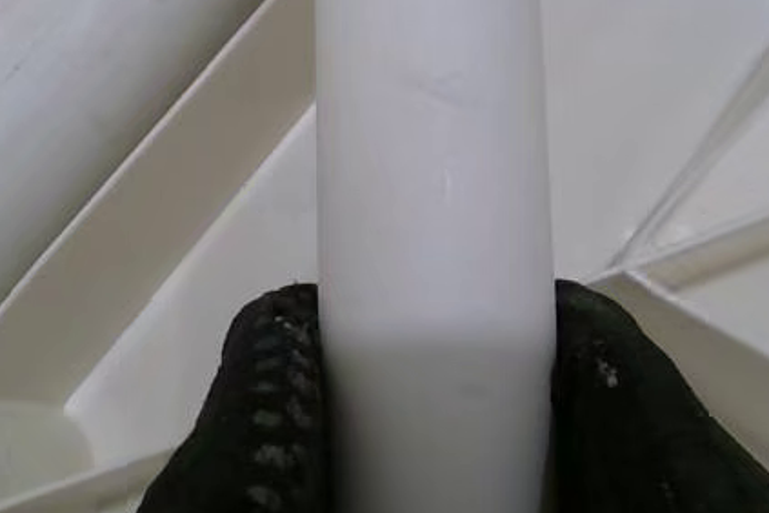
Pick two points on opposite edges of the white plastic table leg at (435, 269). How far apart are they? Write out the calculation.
Physical size ~ 2.6 cm
Endpoints: (322, 273), (551, 265)
Size in the image = sqrt((551 - 322)**2 + (273 - 265)**2) = 229 px
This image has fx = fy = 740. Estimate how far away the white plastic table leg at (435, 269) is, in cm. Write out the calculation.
Distance from the camera = focal length * physical size / size in the image = 740 * 2.6 / 229 = 8.4 cm
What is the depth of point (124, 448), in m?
0.13
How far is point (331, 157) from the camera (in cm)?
8.6
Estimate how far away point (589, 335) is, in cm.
7.7
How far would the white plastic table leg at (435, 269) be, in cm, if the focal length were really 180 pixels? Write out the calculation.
Distance from the camera = focal length * physical size / size in the image = 180 * 2.6 / 229 = 2.0 cm
